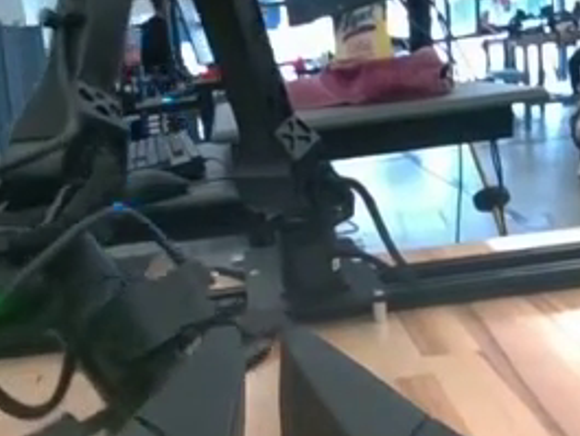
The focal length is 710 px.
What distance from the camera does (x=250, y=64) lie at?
58.8cm

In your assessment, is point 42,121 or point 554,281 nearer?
point 42,121

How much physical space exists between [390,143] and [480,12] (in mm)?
4239

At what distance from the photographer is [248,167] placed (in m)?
0.64

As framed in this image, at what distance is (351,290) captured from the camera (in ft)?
2.17

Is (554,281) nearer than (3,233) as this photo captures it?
No

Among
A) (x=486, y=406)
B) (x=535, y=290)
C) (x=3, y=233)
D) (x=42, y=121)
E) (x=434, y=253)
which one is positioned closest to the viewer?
(x=3, y=233)

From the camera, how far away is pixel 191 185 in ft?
3.35

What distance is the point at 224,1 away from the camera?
0.56m

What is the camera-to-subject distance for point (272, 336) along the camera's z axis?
62.8 centimetres

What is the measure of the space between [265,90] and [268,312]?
0.639 ft

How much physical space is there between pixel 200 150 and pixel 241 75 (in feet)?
1.93

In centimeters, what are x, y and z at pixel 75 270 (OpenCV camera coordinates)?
(-12.5, 3.0, 40.0)

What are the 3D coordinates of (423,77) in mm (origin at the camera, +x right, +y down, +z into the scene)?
(186, -201, 1056)

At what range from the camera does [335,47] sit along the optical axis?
4.423 feet

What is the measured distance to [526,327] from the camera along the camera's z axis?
60.3cm

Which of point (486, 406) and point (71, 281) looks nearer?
point (71, 281)

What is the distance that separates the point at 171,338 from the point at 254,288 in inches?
12.21

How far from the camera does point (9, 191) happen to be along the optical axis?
41.9cm

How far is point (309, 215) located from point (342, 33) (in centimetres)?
77.0

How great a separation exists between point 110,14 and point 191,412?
1.371 ft

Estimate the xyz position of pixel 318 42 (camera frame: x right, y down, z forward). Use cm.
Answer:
(5.0, -34.6, 143.0)

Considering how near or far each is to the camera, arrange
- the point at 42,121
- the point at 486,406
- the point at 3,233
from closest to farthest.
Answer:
the point at 3,233 → the point at 42,121 → the point at 486,406
